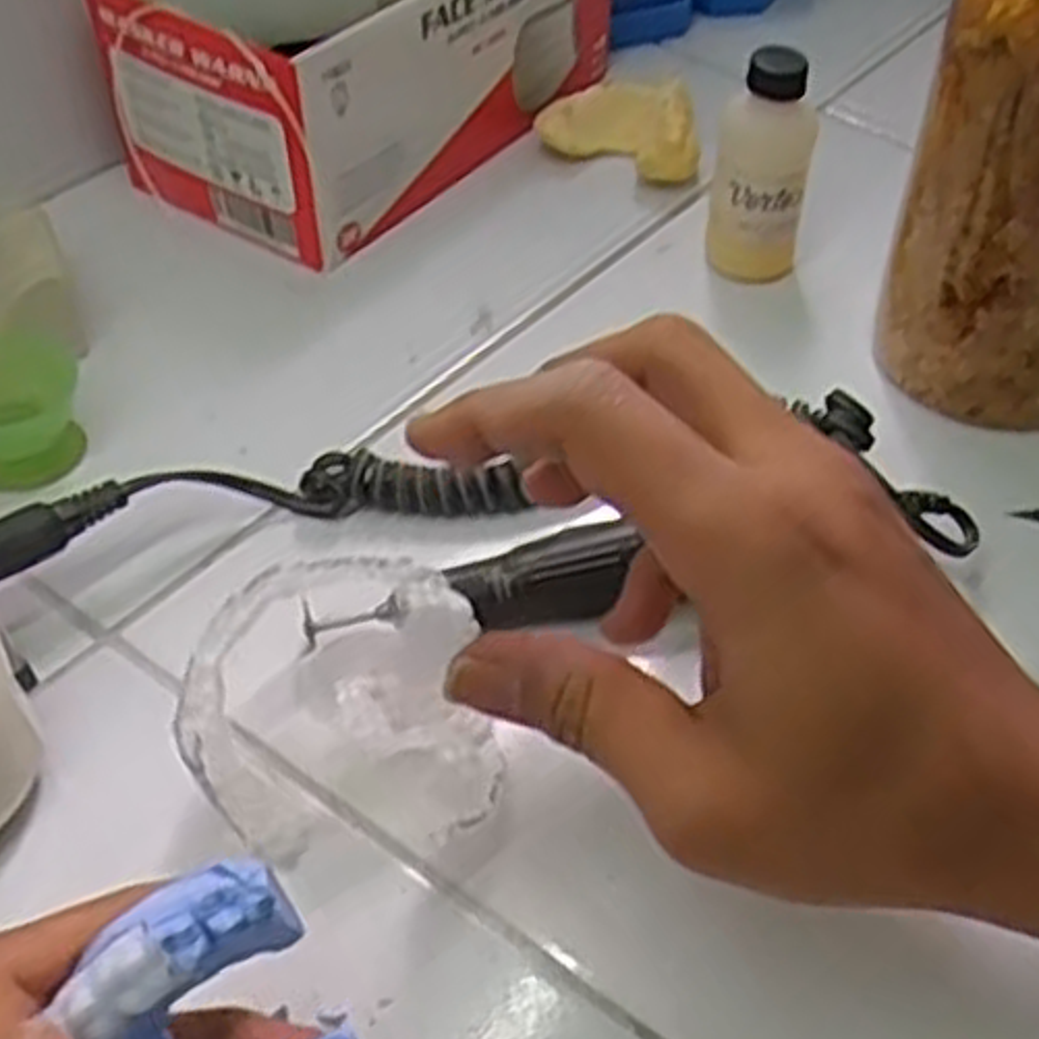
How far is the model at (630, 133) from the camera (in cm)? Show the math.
Edge pixels: (533, 130), (696, 128)
Physical span: about 7.0 cm
Span in the image = sqrt((696 - 533)^2 + (130 - 128)^2) = 163 px
Focal length: about 1290 px
Distance = focal length * physical span / span in the image = 1290 * 7.0 / 163 = 55.4 cm
